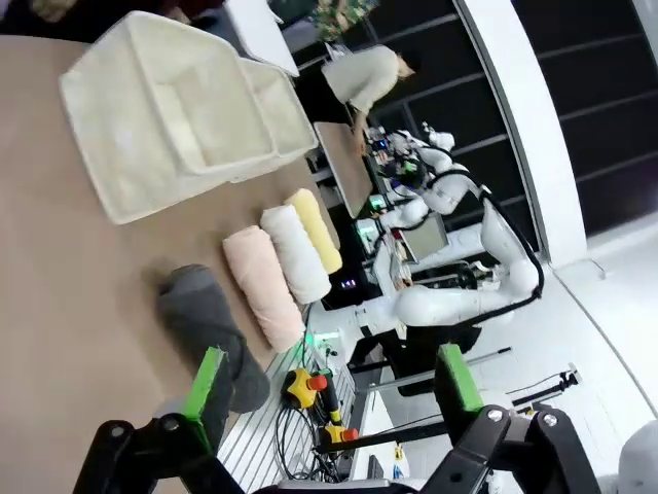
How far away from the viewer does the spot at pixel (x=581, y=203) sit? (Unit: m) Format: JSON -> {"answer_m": 3.88}
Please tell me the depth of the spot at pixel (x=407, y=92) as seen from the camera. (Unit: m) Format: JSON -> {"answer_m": 4.04}
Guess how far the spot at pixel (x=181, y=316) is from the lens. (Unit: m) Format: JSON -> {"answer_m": 0.41}
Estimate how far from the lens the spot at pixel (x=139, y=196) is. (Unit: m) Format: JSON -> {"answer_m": 0.39}
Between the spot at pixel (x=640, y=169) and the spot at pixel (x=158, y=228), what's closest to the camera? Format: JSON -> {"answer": "spot at pixel (x=158, y=228)"}
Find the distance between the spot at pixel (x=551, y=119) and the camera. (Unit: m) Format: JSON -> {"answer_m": 3.58}
